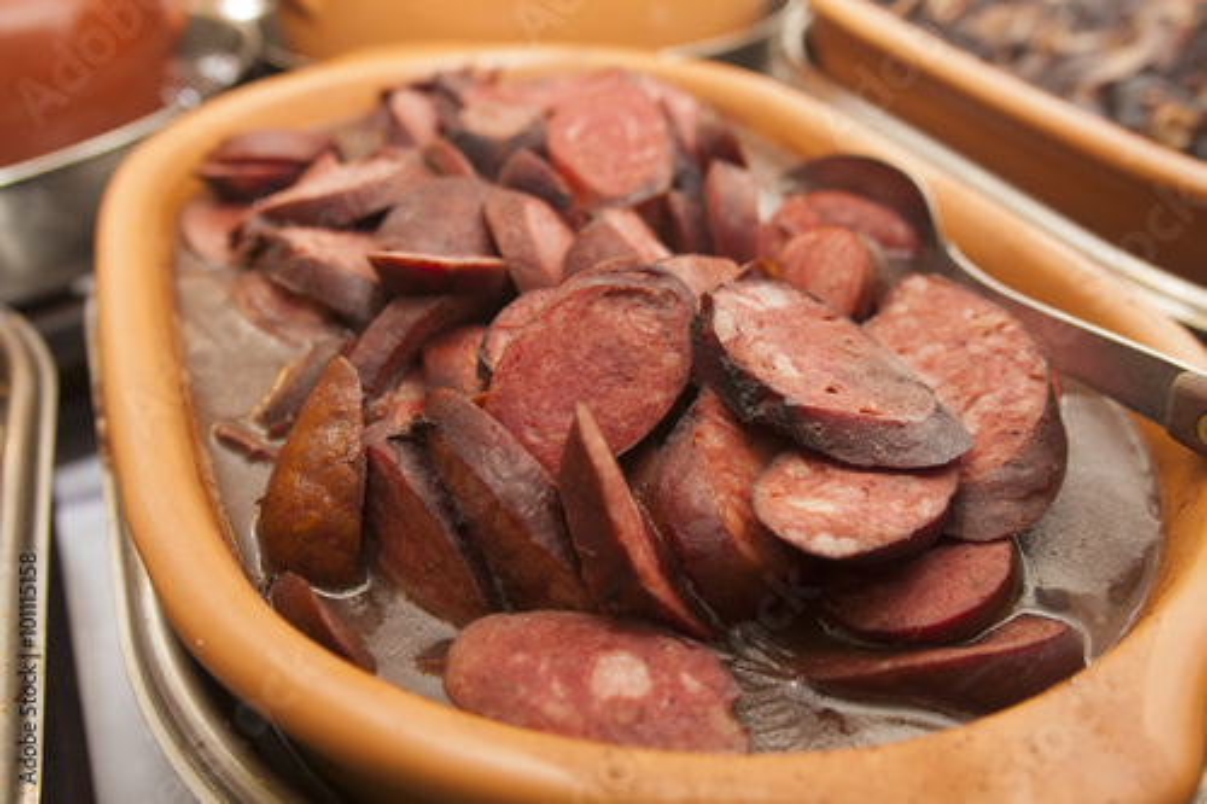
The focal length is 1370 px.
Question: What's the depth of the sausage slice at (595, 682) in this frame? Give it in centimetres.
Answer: About 24.7 centimetres.

